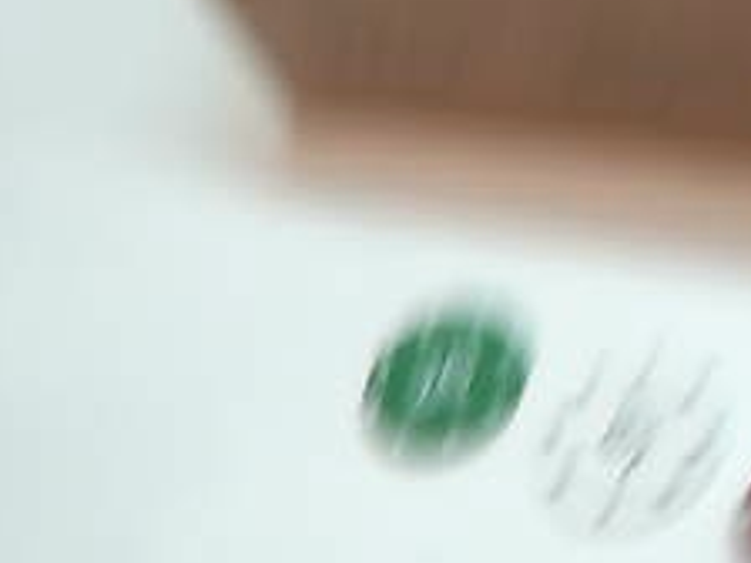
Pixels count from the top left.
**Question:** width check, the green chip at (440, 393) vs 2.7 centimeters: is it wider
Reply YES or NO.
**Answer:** YES

